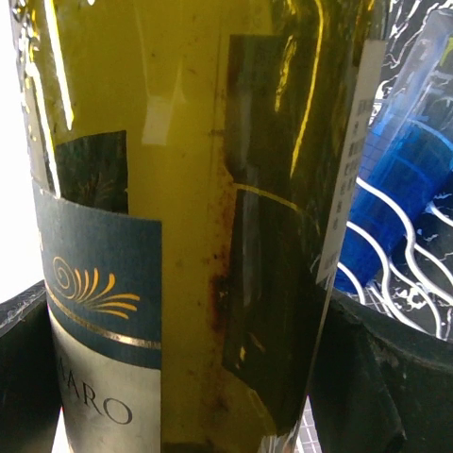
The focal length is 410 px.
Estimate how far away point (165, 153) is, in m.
0.07
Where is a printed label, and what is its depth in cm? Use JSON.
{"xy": [368, 80], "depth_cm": 7.1}
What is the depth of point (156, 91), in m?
0.06
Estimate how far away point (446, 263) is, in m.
0.37
